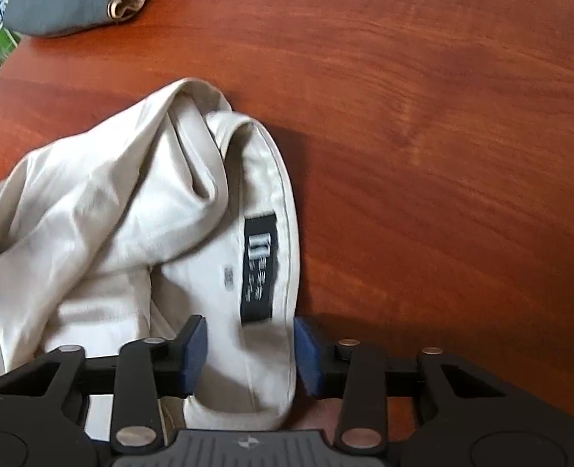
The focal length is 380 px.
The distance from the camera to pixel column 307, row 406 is 132mm.
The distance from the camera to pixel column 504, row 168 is 146mm.
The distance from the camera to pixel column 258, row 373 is 138mm.
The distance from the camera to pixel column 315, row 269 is 158mm.
